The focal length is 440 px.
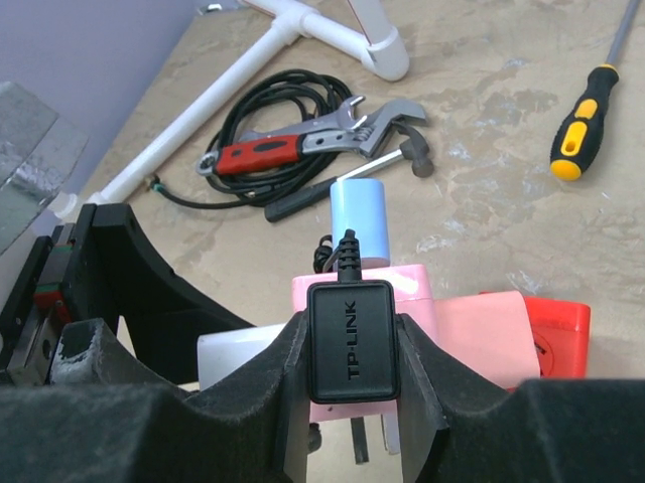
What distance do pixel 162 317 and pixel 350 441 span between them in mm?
166

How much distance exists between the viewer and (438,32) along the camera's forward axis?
1.453 ft

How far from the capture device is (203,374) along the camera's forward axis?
198mm

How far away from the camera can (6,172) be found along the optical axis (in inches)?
4.00

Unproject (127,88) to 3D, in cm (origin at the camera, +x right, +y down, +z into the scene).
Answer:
(-30.0, -23.8, 70.6)

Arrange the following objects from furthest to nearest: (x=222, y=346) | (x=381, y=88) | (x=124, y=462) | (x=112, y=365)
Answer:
(x=381, y=88) > (x=222, y=346) > (x=112, y=365) > (x=124, y=462)

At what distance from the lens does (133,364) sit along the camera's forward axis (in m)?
0.14

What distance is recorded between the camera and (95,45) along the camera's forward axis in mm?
664

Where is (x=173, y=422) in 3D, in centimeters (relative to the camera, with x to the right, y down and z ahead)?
(-1.3, 1.5, 3.8)

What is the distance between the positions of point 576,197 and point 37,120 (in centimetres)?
31.0

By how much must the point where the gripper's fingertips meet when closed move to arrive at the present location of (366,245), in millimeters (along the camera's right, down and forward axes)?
(8, -27, 49)

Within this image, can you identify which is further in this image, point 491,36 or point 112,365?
point 491,36

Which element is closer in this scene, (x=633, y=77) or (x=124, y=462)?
(x=124, y=462)

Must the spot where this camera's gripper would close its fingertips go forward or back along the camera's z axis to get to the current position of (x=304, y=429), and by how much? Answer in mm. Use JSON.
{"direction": "back", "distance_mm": 52}

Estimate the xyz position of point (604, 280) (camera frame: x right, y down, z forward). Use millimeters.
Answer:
(181, 25, 263)

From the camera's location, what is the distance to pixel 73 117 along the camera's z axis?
65.5 centimetres

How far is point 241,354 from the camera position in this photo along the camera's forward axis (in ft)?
0.65

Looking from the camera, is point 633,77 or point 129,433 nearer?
point 129,433

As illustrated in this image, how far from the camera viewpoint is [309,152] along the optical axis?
42.9cm

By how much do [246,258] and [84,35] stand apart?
1.515 feet

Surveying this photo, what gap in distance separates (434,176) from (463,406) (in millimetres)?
316

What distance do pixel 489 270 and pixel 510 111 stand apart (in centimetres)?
14.6

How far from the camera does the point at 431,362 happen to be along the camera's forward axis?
94mm

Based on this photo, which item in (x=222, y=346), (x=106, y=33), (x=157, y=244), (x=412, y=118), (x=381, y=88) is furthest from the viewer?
(x=106, y=33)

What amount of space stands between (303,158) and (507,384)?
0.31 m

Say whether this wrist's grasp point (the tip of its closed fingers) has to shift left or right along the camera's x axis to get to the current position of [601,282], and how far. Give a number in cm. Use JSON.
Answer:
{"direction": "right", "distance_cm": 16.7}

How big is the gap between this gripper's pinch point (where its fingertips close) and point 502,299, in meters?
0.08
